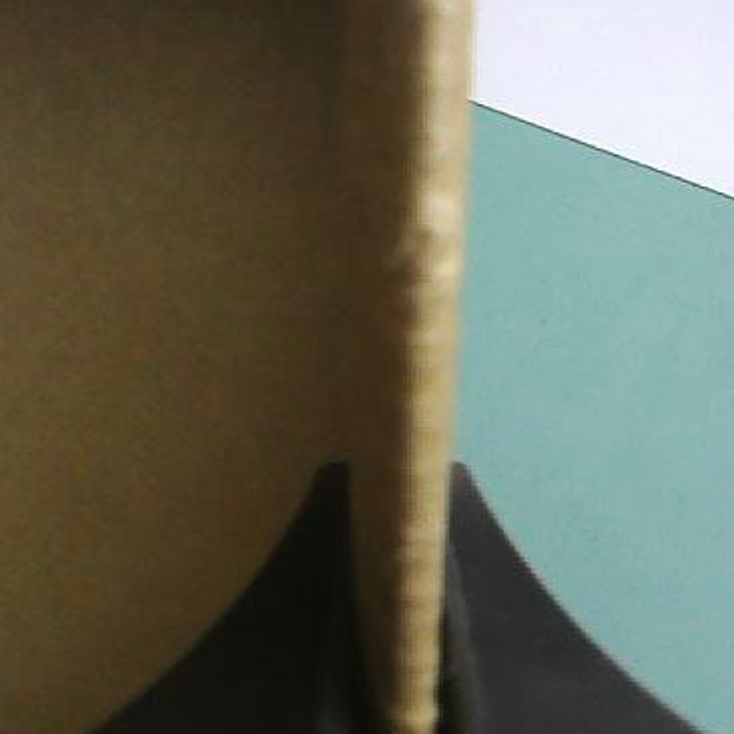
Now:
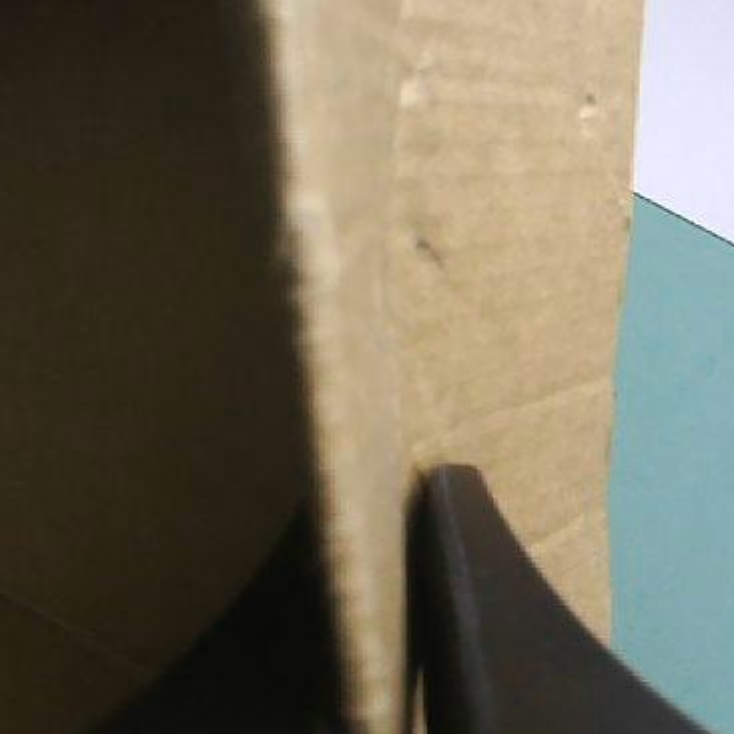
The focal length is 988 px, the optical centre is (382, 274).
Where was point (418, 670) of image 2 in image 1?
on the gripper
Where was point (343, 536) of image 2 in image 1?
on the gripper
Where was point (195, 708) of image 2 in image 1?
on the gripper
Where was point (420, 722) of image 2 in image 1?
on the gripper
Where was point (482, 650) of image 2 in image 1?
on the gripper
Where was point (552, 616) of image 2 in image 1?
on the gripper
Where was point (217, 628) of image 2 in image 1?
on the gripper
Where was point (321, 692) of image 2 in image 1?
on the gripper
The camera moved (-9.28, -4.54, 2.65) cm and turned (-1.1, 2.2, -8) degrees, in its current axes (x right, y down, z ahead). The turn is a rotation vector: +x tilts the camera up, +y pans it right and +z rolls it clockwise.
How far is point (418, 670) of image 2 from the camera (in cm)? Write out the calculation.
Match in image 1: it moves with the camera, so can't triangulate
Depth by eye ≈ 10.2 cm
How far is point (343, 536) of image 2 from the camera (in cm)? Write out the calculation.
Match in image 1: it moves with the camera, so can't triangulate
Depth by eye ≈ 7.1 cm
